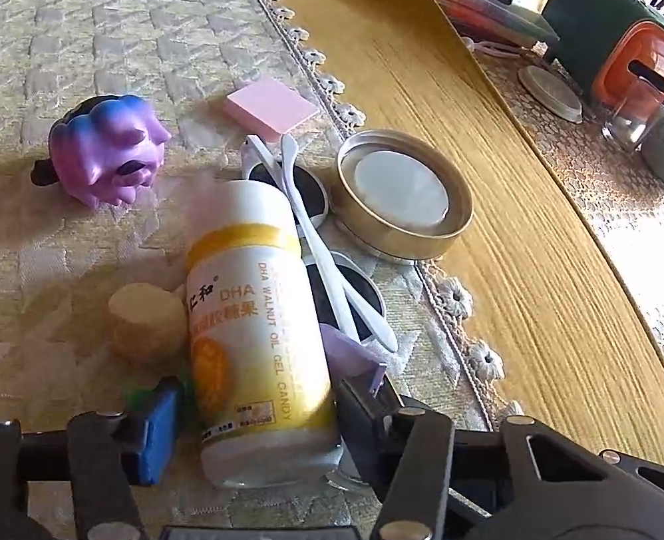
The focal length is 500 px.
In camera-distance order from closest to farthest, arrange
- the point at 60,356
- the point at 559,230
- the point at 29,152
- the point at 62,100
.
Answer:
the point at 60,356, the point at 29,152, the point at 62,100, the point at 559,230

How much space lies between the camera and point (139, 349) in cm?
16.3

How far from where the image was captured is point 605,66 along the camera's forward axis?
0.458 m

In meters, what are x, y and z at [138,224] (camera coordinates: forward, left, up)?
(0.211, 0.086, 0.021)

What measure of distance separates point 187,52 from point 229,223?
0.200m

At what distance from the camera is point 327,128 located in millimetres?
298

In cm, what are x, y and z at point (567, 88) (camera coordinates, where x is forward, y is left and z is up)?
(50.0, -27.6, 20.3)

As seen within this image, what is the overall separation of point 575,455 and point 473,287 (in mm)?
185

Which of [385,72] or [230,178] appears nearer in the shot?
[230,178]

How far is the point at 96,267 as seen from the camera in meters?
0.191

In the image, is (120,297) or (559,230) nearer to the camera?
(120,297)

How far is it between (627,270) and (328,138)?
254mm

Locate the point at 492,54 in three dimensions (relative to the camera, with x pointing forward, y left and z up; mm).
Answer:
(495, -183, 233)

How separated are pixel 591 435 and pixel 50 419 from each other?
0.839 ft

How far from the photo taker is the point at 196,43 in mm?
311

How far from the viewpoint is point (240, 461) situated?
12.6 centimetres

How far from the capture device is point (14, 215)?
0.620 ft

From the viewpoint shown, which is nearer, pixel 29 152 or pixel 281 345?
pixel 281 345

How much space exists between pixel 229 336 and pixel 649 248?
405mm

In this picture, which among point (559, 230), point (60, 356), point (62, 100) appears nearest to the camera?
point (60, 356)

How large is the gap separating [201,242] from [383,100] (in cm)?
22.6

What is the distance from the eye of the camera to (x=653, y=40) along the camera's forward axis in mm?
430

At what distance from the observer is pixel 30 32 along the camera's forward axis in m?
0.268
